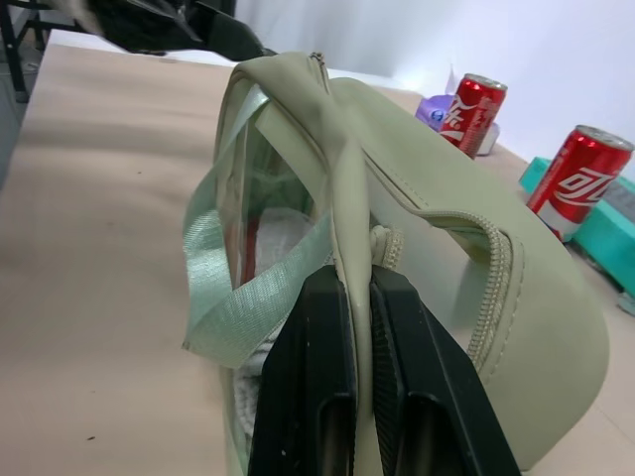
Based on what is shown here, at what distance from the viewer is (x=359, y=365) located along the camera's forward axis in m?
0.075

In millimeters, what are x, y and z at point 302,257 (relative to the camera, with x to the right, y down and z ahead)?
(-3, 5, 111)

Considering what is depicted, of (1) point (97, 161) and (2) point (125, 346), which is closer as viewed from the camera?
(2) point (125, 346)

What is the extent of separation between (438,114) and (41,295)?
0.616 metres

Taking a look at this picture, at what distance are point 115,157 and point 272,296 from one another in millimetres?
351

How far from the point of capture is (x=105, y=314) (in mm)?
244

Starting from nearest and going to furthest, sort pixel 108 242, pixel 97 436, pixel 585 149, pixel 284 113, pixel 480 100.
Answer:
pixel 284 113
pixel 97 436
pixel 108 242
pixel 585 149
pixel 480 100

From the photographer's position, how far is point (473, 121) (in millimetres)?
469

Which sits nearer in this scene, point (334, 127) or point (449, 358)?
point (449, 358)

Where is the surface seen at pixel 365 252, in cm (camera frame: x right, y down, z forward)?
(1.1, 0.3, 8.8)

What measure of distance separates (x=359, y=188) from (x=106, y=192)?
12.46 inches

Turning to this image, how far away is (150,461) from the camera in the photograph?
184 mm

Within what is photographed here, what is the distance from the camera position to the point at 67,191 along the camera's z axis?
335 millimetres

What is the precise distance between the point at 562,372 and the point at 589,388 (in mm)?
11

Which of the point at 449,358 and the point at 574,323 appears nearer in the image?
the point at 449,358

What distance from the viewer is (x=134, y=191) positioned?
0.357 meters

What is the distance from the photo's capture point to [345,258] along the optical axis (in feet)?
0.286

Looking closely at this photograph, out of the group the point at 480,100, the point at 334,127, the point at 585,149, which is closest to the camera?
the point at 334,127

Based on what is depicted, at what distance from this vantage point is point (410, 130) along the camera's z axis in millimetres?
139

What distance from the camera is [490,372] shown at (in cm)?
8.4

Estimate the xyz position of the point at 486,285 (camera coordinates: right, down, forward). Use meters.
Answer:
(0.038, 0.010, 0.087)

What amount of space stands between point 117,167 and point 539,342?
397 mm
